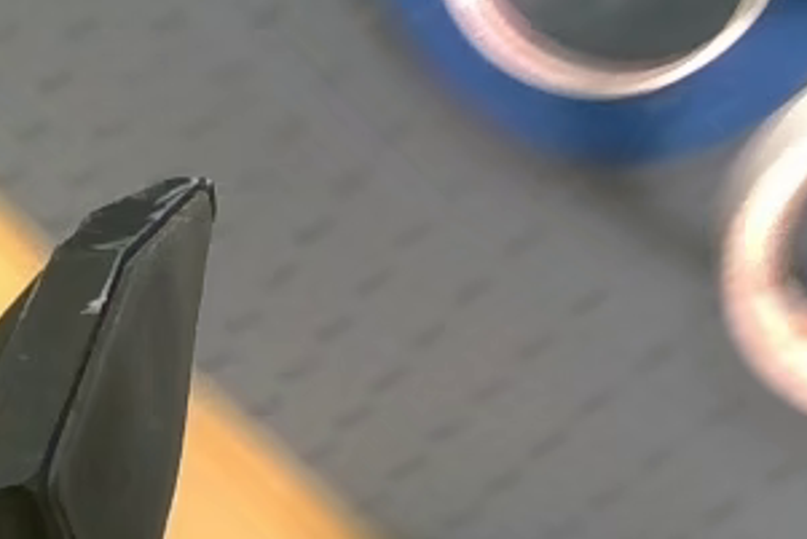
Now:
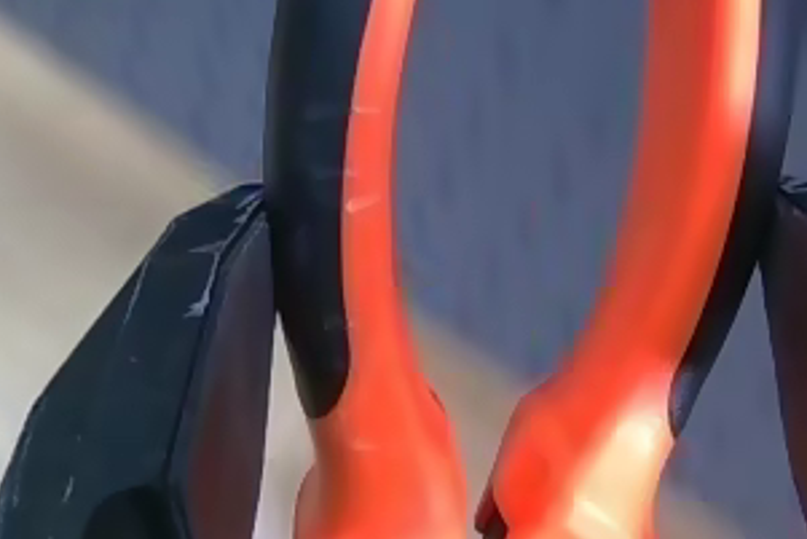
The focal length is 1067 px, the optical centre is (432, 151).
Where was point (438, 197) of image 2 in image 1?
[103, 143]
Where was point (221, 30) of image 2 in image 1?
out of view
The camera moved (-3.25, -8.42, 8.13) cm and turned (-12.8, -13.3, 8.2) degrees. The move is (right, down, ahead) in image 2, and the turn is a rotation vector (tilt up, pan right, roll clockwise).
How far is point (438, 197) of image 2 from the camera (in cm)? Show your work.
Match in image 1: (103, 143)
Lens distortion: small
With the camera's turn undone = (103, 143) rotated by (12.8, 13.3, -8.2) degrees = (341, -65)
Shift in y = -65 - 197 = -262 px
Pixels from centre = -65 - 151 = -216 px
Depth = (focal length * move down - pixels from centre * move ahead) / shift = (1067 * (-8.42) - (-216) * 8.13) / (-262) = (-8984.14 - (-1756.08)) / (-262) = -7228.06 / (-262) = 27.6 cm
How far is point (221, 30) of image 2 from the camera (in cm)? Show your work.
Match in image 1: out of view, so can't triangulate
Depth: about 28.1 cm
